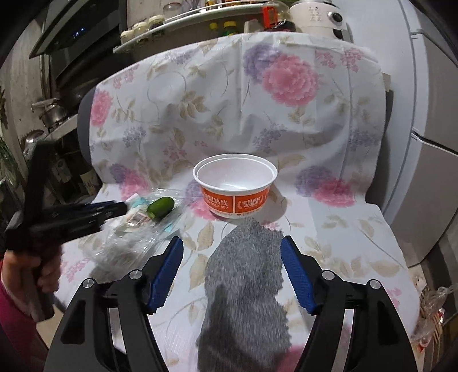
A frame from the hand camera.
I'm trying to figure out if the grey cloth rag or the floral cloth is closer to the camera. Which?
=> The grey cloth rag.
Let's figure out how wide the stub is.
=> 3.6 cm.
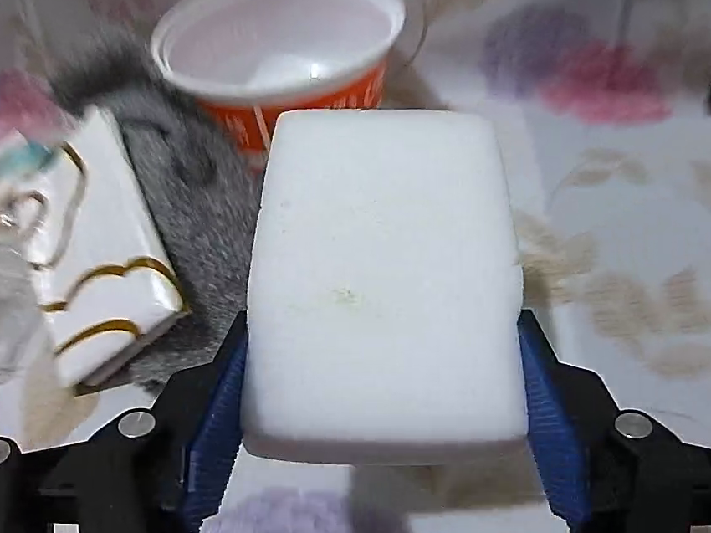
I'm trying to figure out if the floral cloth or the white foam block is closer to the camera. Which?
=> The white foam block.
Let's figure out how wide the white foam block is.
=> 6.2 cm.
